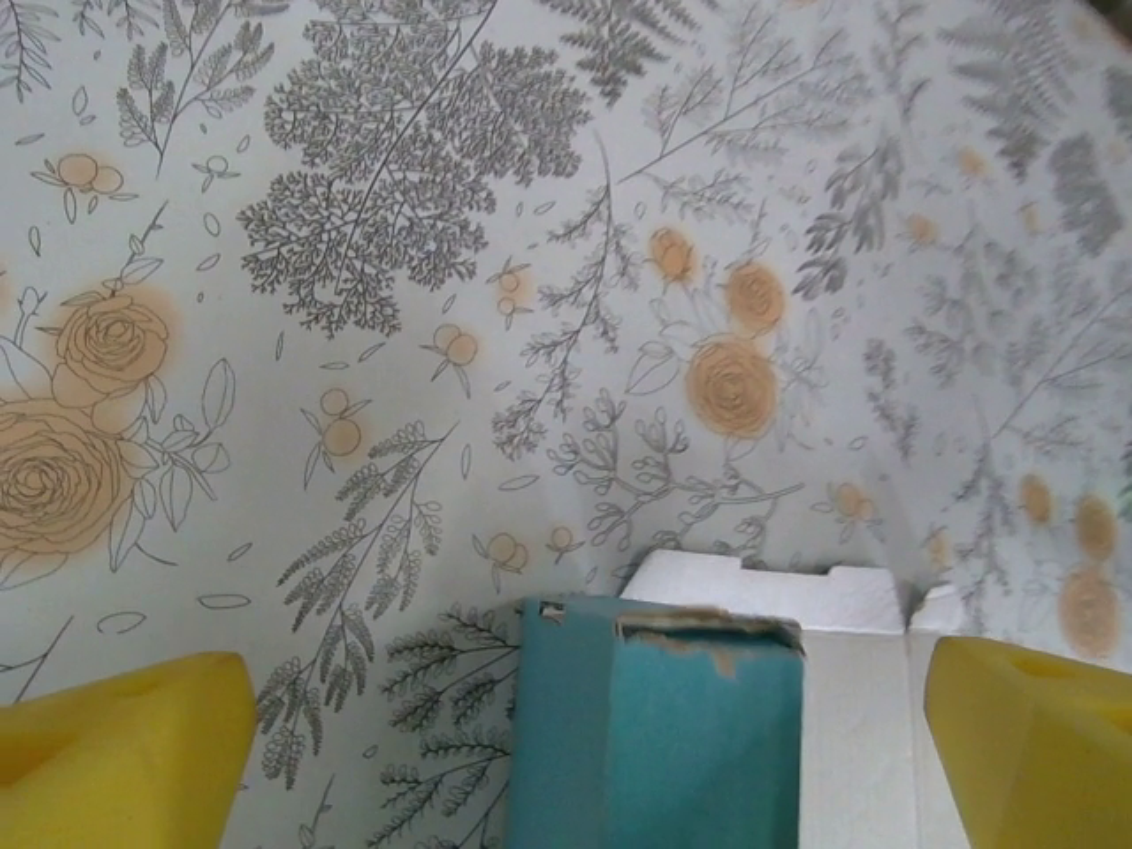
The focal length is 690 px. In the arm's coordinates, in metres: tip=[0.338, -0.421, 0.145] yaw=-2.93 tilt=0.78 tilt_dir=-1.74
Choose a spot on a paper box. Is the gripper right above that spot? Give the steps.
Paper box: at (658, 711)
Spot straight below the gripper: (585, 677)
Error right in the image ~ 0.009 m
Error up in the image ~ -0.004 m
Image right, in the arm's axes = (cos(yaw), sin(yaw)) = (cos(-2.93), sin(-2.93)) = (-0.978, -0.210)
Image up, in the arm's axes = (-sin(yaw), cos(yaw)) = (0.210, -0.978)
Move = error right * image right + error up * image up = 0.009 * (-0.978, -0.210) + (-0.004) * (0.210, -0.978) = (-0.010, 0.002) m
Goal = tip + move = (0.338, -0.421) + (-0.010, 0.002) = (0.328, -0.419) m
Distance to move = sqrt((-0.010)**2 + 0.002**2) = 0.010 m
Lined up (within 0.02 m)? 0.010 < 0.02, so yes
